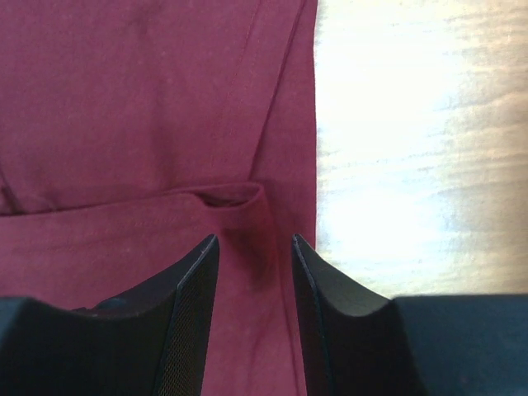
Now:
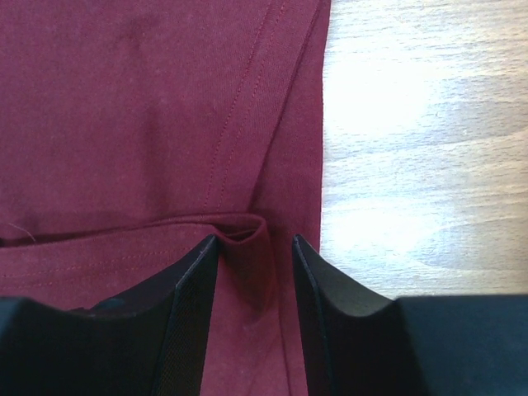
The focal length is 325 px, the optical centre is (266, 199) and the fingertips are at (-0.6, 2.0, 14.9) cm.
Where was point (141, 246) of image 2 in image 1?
[151, 213]
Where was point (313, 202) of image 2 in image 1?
[309, 170]
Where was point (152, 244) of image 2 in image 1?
[161, 212]
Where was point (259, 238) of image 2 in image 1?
[259, 204]
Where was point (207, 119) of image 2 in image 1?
[209, 95]
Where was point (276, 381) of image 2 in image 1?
[279, 342]
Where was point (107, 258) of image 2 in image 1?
[121, 225]
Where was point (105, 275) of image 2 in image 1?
[119, 241]
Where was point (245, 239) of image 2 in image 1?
[248, 205]
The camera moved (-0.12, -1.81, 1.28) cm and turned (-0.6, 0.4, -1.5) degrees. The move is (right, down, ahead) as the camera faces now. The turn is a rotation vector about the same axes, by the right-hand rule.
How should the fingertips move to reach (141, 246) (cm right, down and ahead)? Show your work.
Match in image 1: (151, 213)
Lens distortion: small
Without the rotation = (151, 213) rotated by (0.6, -0.4, 1.5) degrees = (148, 207)
Shift in y = 207 - 246 = -39 px
Pixels from centre = 207 - 199 = 8 px
Depth = (focal length * move down - pixels from centre * move ahead) / shift = (325 * (-1.81) - 8 * 1.28) / (-39) = (-588.25 - 10.24) / (-39) = -598.49 / (-39) = 15.3 cm
Right of the camera = (x - centre x) * depth / focal length = (141 - 266) * 15.3 / 325 = -5.9 cm
Down from the camera = (y - centre y) * depth / focal length = (246 - 199) * 15.3 / 325 = 2.2 cm
Offset = (right, down, depth) - fingertips = (-5.9, 2.2, 15.3) - (-0.6, 2.0, 14.9) = (-5.3, 0.2, 0.4) cm
Would closing now pinch that exact spot? no
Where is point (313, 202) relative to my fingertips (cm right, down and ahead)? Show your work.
Match in image 1: (309, 170)
Lens distortion: small
Without the rotation = (309, 170) rotated by (0.6, -0.4, 1.5) degrees = (308, 168)
Shift in y = 168 - 202 = -34 px
Pixels from centre = 168 - 199 = -31 px
Depth = (focal length * move down - pixels from centre * move ahead) / shift = (325 * (-1.81) - (-31) * 1.28) / (-34) = (-588.25 - (-39.68)) / (-34) = -548.57 / (-34) = 16.1 cm
Right of the camera = (x - centre x) * depth / focal length = (313 - 266) * 16.1 / 325 = 2.3 cm
Down from the camera = (y - centre y) * depth / focal length = (202 - 199) * 16.1 / 325 = 0.1 cm
Offset = (right, down, depth) - fingertips = (2.3, 0.1, 16.1) - (-0.6, 2.0, 14.9) = (2.9, -1.9, 1.2) cm
Would closing now pinch that exact spot? no
